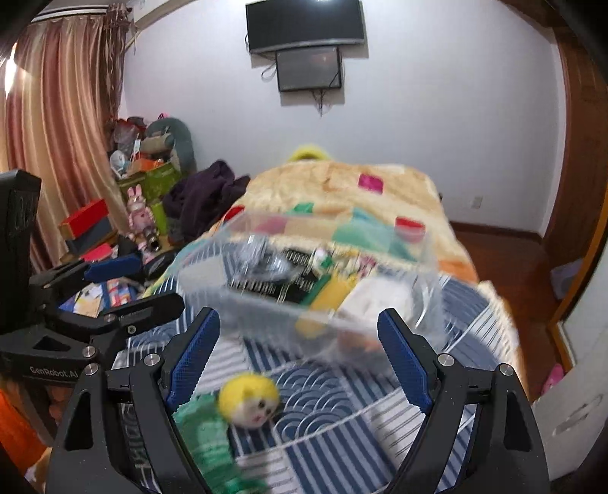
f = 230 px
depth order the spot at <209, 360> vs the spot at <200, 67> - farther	The spot at <200, 67>
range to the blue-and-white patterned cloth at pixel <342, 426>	14.8 centimetres
